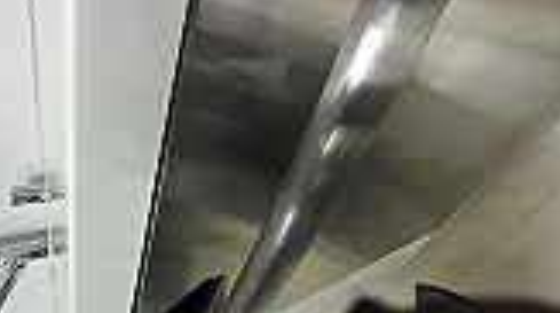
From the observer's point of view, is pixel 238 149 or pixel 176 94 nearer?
pixel 176 94

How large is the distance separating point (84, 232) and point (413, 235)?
2.064 feet

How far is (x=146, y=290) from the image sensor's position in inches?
8.15

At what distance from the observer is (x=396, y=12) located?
125 millimetres

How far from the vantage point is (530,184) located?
2.254 feet

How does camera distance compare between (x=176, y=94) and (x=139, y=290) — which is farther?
(x=139, y=290)

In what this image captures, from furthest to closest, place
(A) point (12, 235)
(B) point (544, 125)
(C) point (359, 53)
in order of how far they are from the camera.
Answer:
(A) point (12, 235) → (B) point (544, 125) → (C) point (359, 53)

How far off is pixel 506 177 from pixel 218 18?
813mm

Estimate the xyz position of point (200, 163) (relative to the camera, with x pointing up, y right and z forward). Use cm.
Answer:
(-0.4, -4.4, 17.1)

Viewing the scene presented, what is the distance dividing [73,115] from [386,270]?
29.54 inches

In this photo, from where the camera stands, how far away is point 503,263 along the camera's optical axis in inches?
29.02

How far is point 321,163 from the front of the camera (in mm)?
153

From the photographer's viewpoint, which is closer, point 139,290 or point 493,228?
point 139,290

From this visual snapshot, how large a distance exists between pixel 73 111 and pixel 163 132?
0.04 meters

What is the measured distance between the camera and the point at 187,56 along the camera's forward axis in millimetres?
135

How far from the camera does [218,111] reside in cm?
15.9

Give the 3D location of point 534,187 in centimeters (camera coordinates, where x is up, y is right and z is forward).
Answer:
(-6.8, 55.7, 68.4)

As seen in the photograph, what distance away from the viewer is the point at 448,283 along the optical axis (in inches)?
32.83

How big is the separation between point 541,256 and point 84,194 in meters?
0.88

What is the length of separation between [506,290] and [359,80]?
0.86 m

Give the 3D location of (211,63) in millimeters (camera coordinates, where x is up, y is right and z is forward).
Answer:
(43, -31, 141)

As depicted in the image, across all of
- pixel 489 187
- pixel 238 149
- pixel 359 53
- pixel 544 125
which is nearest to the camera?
pixel 359 53

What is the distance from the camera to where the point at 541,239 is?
0.68m
